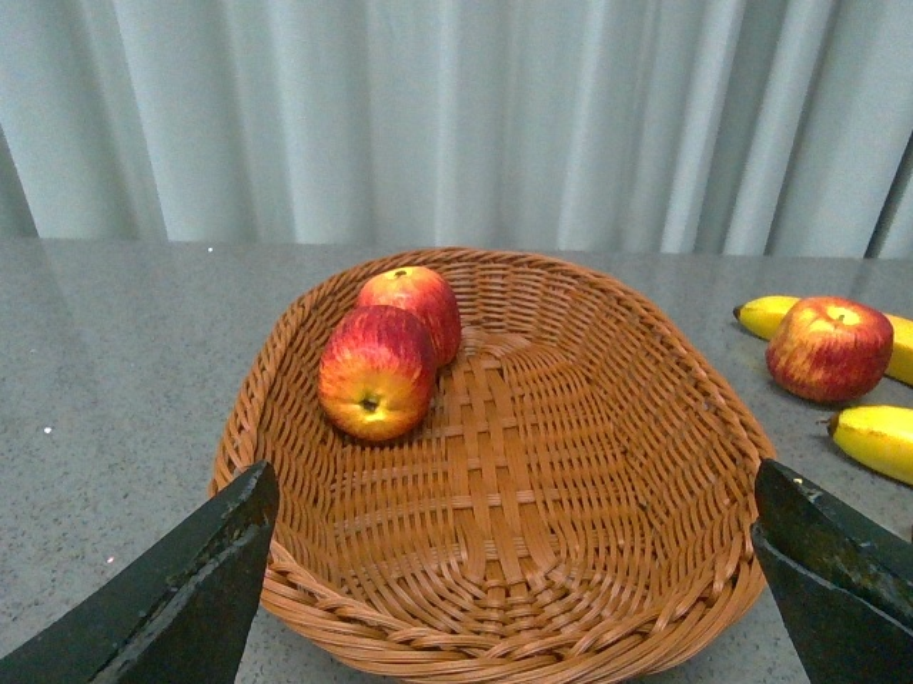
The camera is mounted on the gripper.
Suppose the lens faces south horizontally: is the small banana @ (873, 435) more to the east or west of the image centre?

west

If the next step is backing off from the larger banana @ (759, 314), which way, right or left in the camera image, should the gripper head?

left

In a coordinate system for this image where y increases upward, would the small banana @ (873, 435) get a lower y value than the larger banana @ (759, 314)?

yes

